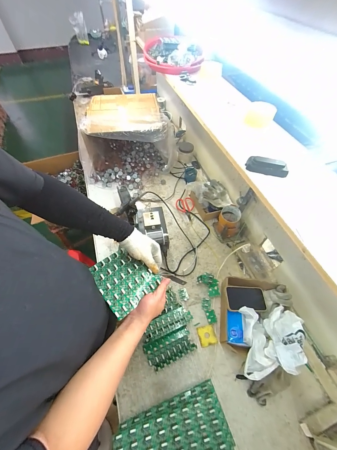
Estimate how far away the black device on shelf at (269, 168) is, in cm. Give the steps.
Endpoints: (246, 162), (288, 171)
Physical span ≈ 11.9 cm
Apparent span = √((288 − 246)² + (171 − 162)²) = 43 px
Focal length ≈ 190 px
Depth = focal length × physical span ÷ apparent span = 190 × 11.9 ÷ 43 = 52.6 cm
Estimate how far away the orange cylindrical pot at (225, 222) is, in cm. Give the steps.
Endpoints: (228, 205), (228, 239)
Physical span ≈ 14.2 cm
Apparent span = 239 − 205 = 34 px
Depth = focal length × physical span ÷ apparent span = 190 × 14.2 ÷ 34 = 79.4 cm
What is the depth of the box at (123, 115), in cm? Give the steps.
Endpoints: (79, 124), (166, 124)
Physical span ≈ 41.9 cm
Apparent span = 166 − 79 = 87 px
Depth = focal length × physical span ÷ apparent span = 190 × 41.9 ÷ 87 = 91.5 cm
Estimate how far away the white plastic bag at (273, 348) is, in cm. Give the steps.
Endpoints: (252, 308), (252, 381)
Physical span ≈ 19.8 cm
Apparent span = 381 − 308 = 73 px
Depth = focal length × physical span ÷ apparent span = 190 × 19.8 ÷ 73 = 51.5 cm
